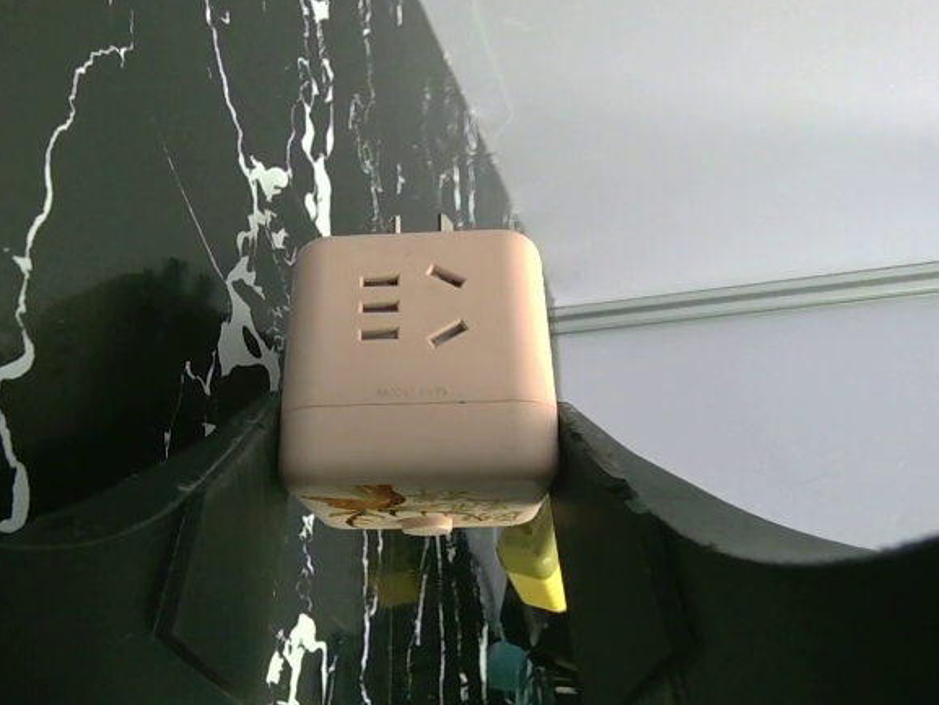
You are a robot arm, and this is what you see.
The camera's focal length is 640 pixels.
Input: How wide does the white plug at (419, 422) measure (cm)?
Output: 5.5
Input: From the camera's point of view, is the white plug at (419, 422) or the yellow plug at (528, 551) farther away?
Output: yellow plug
